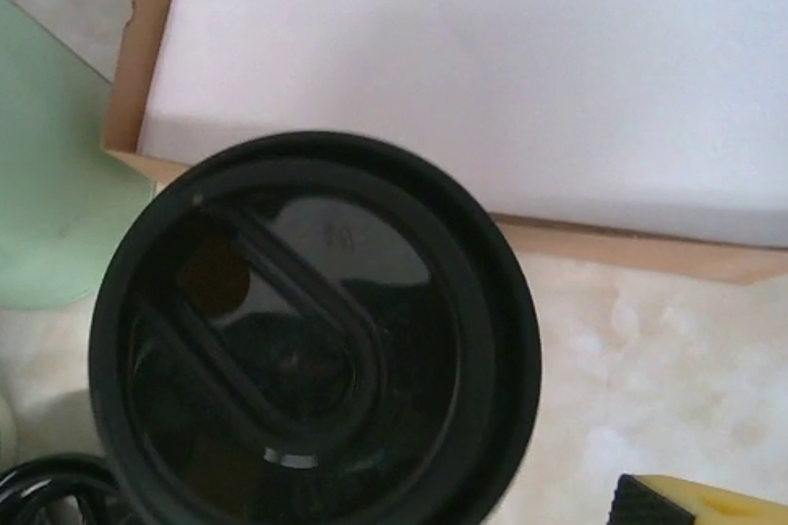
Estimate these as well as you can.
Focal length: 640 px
- Switching this landscape shot to portrait by rotating it 90 degrees to the right, is the brown cardboard carrier near x=741, y=264 above or below the black lid near x=316, y=354?
= below
- If you rotated this photo by 180 degrees, would the brown cardboard carrier near x=741, y=264 be the lower of the two, compared with the black lid near x=316, y=354?
= yes
- Reading the picture upward from its lower edge, which comes last, the brown cardboard carrier near x=741, y=264 or the black lid near x=316, y=354?
= the brown cardboard carrier
- Would pushing the brown cardboard carrier near x=741, y=264 to the right, as seen from the camera, move it toward the black lid near x=316, y=354?
= no
